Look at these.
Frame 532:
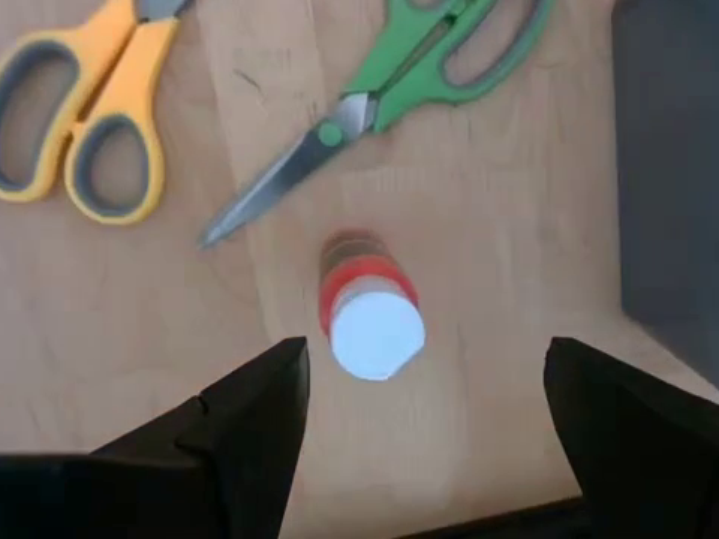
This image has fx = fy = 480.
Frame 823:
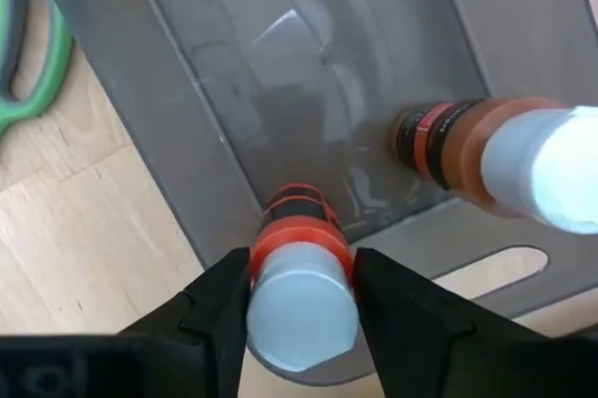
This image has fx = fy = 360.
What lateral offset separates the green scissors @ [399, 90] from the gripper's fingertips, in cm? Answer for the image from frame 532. left: 0.2
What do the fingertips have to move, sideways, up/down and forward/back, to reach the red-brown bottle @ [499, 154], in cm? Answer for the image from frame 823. right: 4.5, then up: 3.6, then back: 1.3
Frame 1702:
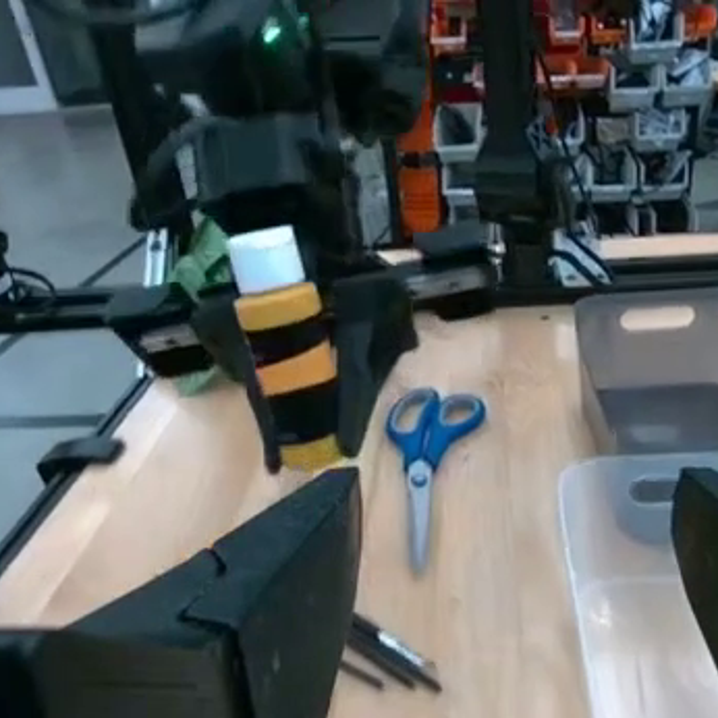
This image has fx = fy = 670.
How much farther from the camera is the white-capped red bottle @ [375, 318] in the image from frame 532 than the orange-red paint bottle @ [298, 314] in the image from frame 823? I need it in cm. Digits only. 5.6
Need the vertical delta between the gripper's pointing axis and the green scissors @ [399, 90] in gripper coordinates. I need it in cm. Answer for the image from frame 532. up: 5.5
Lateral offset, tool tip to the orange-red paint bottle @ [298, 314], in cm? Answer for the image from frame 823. left: 0.3
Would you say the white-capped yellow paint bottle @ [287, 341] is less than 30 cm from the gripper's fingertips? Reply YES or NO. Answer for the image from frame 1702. YES.
